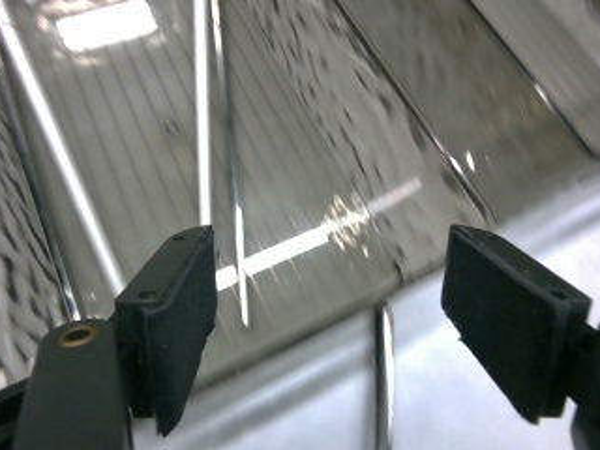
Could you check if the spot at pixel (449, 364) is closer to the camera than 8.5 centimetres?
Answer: No.
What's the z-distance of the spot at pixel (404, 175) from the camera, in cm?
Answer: Approximately 22.7 centimetres.
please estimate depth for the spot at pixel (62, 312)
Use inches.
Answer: About 6.8 inches.
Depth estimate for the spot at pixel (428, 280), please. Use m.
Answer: About 0.206 metres from the camera.
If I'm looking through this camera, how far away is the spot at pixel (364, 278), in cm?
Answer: Approximately 20.2 centimetres.
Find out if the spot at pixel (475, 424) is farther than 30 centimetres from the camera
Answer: No.
